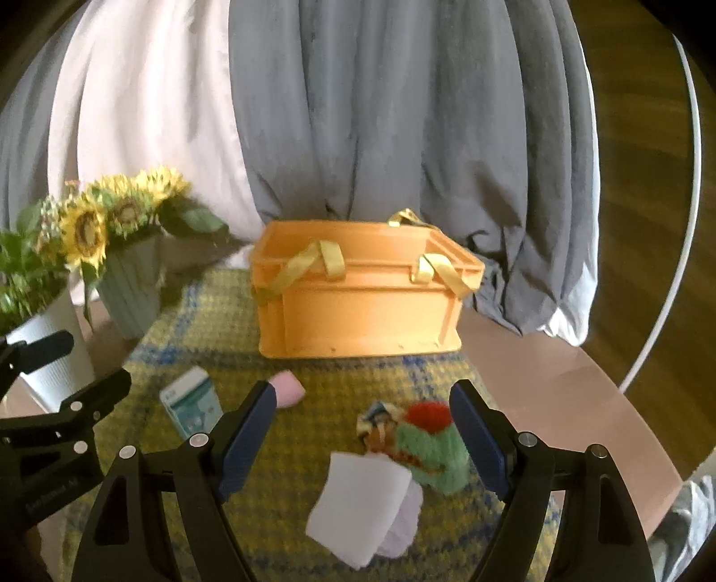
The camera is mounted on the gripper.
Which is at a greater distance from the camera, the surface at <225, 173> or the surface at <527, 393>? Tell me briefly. The surface at <225, 173> is more distant.
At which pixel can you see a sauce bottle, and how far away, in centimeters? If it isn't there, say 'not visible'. not visible
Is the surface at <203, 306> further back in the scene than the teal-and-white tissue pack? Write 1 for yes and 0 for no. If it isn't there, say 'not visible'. 1
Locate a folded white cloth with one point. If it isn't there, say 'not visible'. <365, 507>
